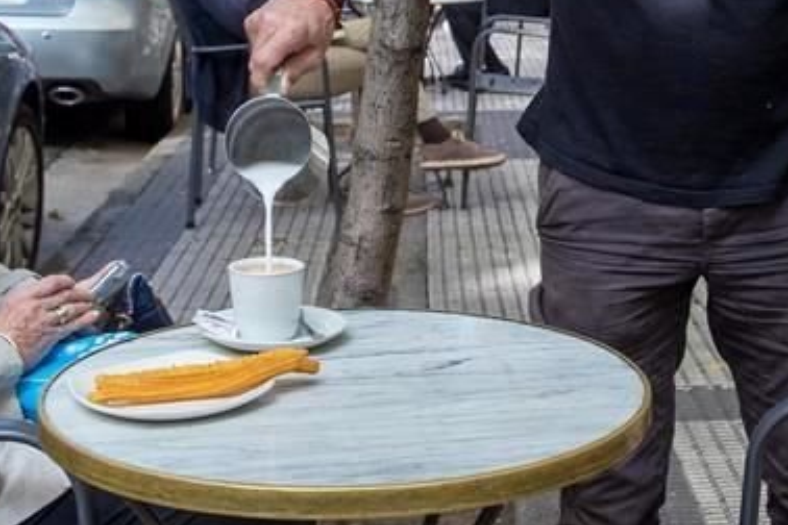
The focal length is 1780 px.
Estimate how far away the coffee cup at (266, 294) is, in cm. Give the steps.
Opposite edges: (267, 254), (266, 345)
Real size ≈ 12.2 cm
Apparent size = √((267 − 266)² + (345 − 254)²) = 91 px
Depth = focal length × real size / apparent size = 1780 × 12.2 / 91 = 238.6 cm
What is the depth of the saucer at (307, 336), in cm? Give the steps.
Opposite edges: (196, 330), (346, 325)
Real size ≈ 20.9 cm
Apparent size = √((346 − 196)² + (330 − 325)²) = 150 px
Depth = focal length × real size / apparent size = 1780 × 20.9 / 150 = 248.0 cm
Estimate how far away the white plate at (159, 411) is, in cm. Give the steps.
Opposite edges: (61, 381), (274, 386)
Real size ≈ 25.8 cm
Apparent size = √((274 − 61)² + (386 − 381)²) = 213 px
Depth = focal length × real size / apparent size = 1780 × 25.8 / 213 = 215.6 cm
